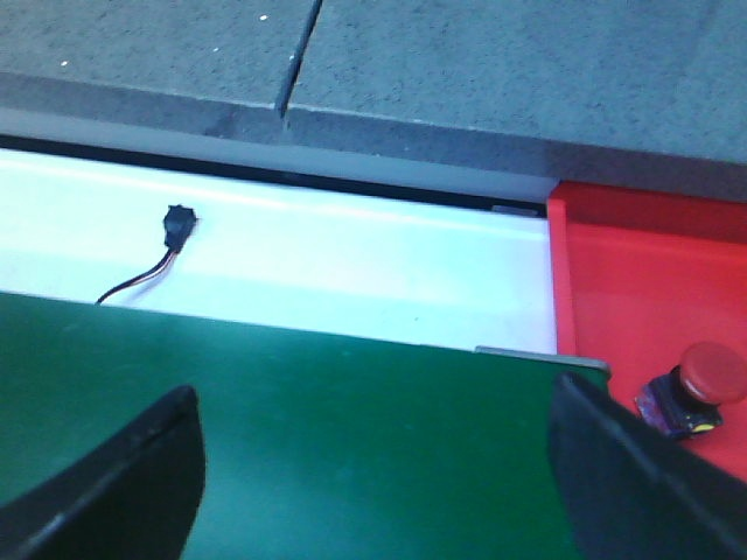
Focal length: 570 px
> Must the jaws be moved left so they line up with the red plastic tray at pixel column 649, row 265?
Nope
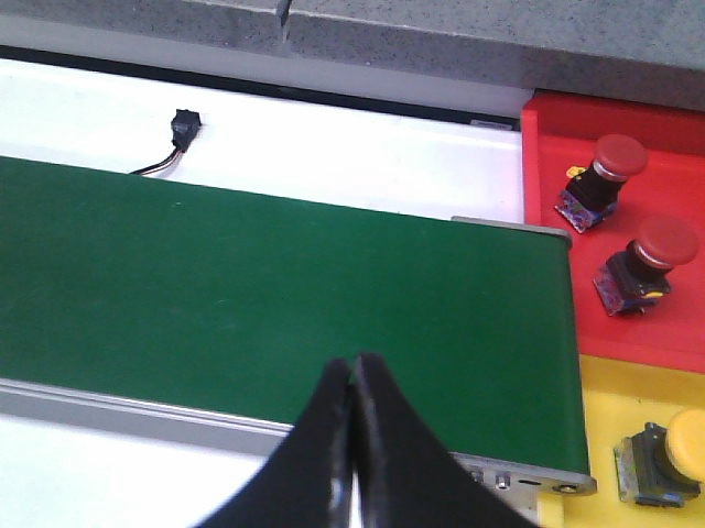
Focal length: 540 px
> Must the jaws be moved left so they line up with the red tray at pixel column 562, row 125?
Nope
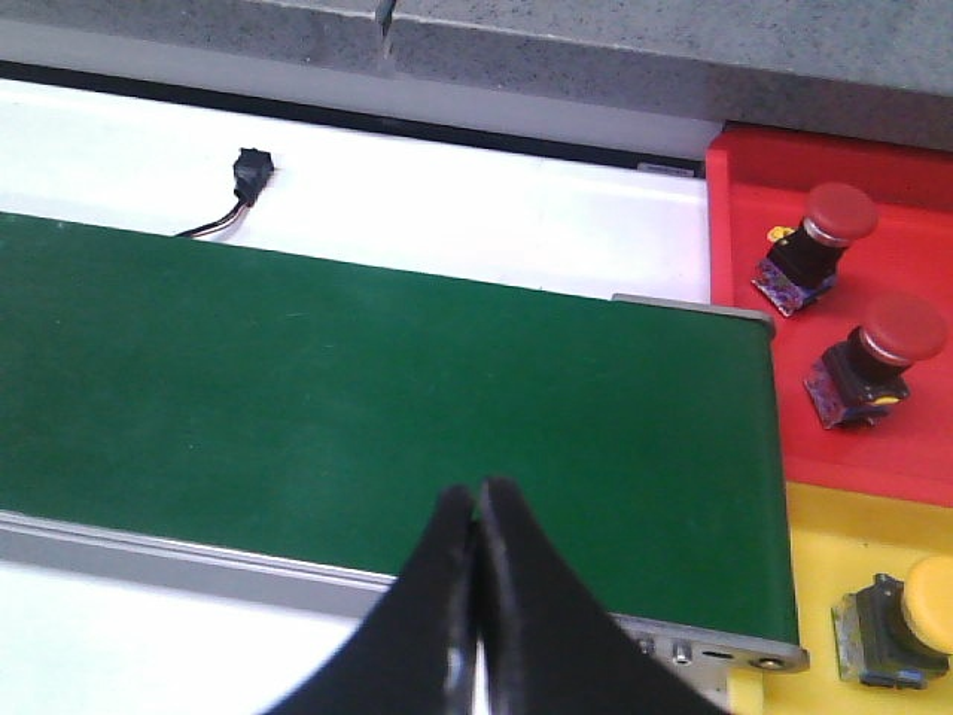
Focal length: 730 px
> Must the jaws be moved left so they line up with the red tray at pixel column 763, row 170?
Nope
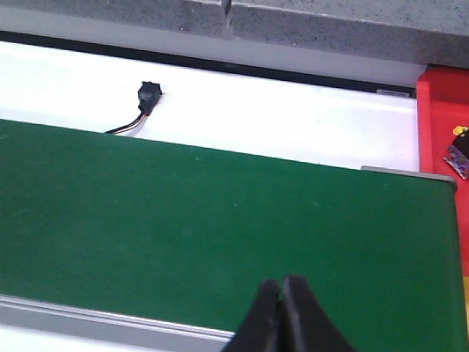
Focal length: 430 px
> Must the jaws be moved left so they line up with the red tray at pixel column 449, row 93?
Nope
